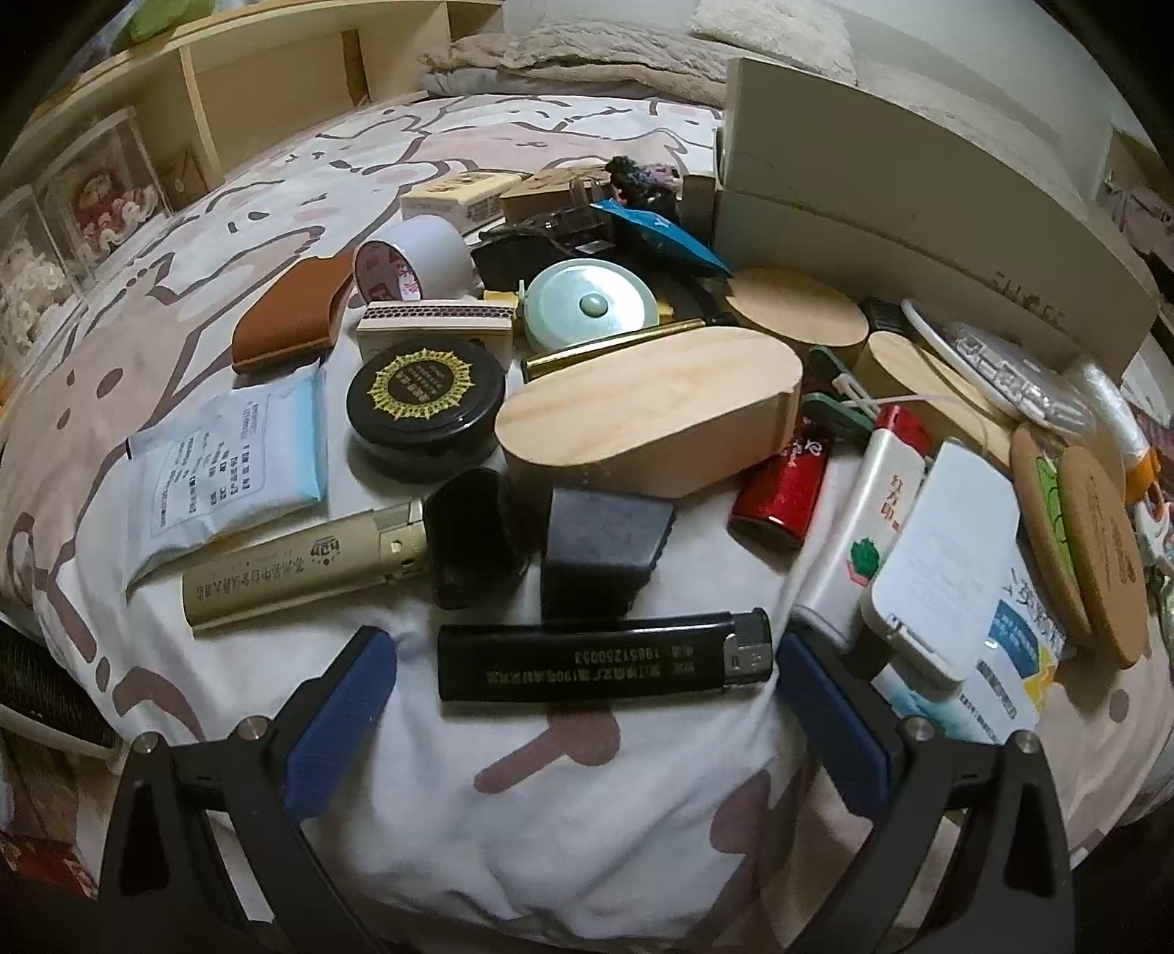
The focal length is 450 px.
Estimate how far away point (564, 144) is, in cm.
37.7
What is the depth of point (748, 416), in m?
0.109
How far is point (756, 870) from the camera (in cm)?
7.9
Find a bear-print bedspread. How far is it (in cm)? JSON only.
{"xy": [588, 793], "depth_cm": 8.8}
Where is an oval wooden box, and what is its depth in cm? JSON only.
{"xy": [646, 412], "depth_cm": 10.8}
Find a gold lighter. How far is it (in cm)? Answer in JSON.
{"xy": [301, 566], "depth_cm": 9.7}
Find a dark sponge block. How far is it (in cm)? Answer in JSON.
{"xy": [606, 551], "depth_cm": 9.1}
